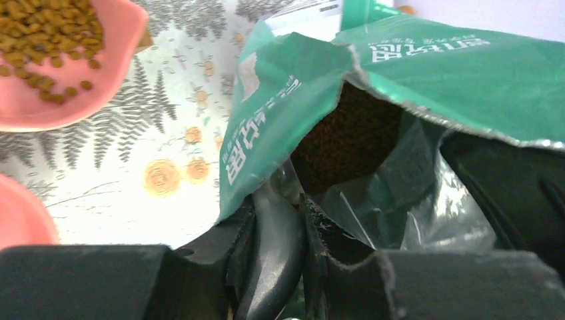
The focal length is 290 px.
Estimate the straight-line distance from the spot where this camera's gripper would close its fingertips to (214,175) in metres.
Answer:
0.194

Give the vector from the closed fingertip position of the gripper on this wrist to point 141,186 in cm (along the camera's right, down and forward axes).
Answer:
(-13.1, 0.3, 11.7)

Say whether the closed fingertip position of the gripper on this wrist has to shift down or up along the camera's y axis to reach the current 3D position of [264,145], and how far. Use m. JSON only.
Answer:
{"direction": "up", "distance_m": 0.025}

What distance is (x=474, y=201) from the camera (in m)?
0.123

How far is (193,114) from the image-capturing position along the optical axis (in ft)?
1.001

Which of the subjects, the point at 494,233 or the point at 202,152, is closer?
the point at 494,233

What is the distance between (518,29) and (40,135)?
82.2cm

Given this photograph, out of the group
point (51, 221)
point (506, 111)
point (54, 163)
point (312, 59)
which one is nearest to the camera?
point (506, 111)

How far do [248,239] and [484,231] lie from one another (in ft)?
0.336

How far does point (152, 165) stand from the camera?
0.273 metres

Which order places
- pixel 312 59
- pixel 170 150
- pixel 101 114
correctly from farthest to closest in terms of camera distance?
pixel 170 150
pixel 101 114
pixel 312 59

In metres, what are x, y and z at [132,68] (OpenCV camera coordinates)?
(-0.137, -0.086, 0.258)

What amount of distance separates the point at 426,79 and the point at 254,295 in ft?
0.278

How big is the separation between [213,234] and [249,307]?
0.081 ft

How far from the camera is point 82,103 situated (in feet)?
0.647

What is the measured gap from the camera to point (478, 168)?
115 millimetres

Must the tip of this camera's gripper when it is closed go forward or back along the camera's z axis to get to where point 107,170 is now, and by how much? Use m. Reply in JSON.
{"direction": "forward", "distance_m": 0.095}

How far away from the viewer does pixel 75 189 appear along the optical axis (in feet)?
0.746

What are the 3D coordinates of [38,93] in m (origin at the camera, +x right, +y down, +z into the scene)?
(-0.162, -0.046, 0.188)

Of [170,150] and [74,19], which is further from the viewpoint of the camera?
[170,150]

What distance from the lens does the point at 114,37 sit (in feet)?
0.675

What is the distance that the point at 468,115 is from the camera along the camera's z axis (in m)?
0.083

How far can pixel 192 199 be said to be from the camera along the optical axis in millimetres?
307

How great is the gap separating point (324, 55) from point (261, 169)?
0.048 metres

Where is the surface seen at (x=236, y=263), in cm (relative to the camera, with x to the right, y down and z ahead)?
(-1.2, 2.6, 7.5)

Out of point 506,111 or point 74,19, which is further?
point 74,19

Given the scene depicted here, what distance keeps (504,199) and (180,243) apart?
278 mm
